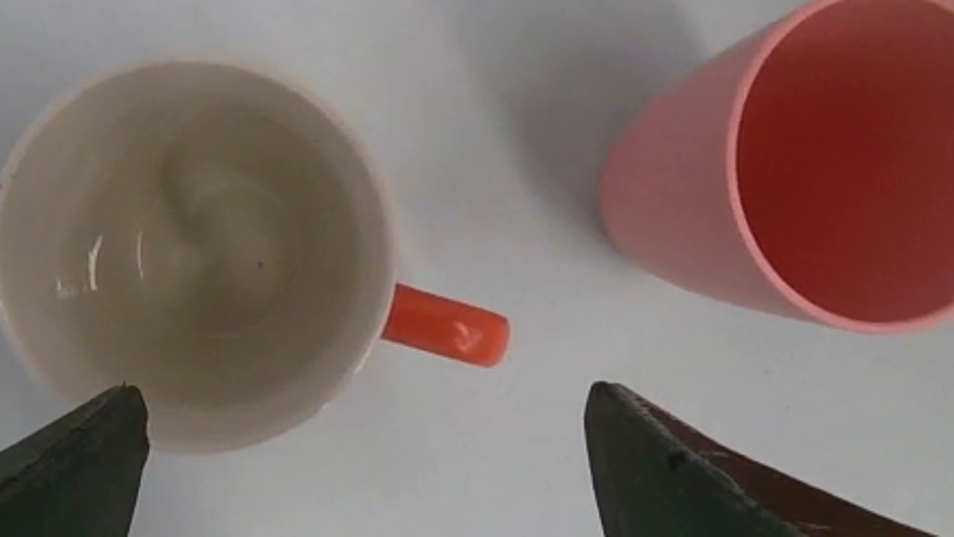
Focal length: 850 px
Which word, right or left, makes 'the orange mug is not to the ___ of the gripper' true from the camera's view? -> right
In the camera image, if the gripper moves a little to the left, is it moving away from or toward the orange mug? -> toward
